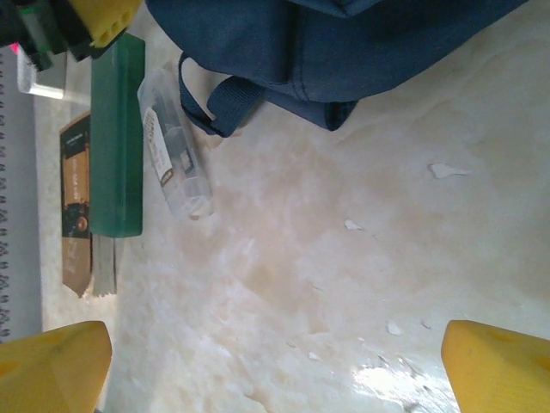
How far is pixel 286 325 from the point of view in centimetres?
20.9

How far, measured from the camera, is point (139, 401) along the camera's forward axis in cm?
33.9

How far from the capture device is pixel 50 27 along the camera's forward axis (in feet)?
0.639

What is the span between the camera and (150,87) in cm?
29.6

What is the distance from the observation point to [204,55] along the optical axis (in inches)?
6.88

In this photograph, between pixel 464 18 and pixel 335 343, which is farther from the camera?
pixel 335 343

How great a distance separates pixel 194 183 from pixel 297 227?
9.8 centimetres

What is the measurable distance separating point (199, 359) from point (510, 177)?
0.245 metres

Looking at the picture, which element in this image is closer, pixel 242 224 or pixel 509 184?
pixel 509 184

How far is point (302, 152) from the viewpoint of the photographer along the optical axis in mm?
201

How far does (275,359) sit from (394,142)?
0.149 m

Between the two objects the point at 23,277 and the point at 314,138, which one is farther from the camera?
the point at 23,277

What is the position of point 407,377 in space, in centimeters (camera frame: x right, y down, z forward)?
(6.3, 7.9, 15.9)

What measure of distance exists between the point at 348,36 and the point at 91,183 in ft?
1.054

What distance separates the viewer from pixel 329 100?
0.541 feet

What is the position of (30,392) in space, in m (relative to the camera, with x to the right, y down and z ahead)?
(-0.047, 0.035, 0.064)

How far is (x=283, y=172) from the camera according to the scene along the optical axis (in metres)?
0.211
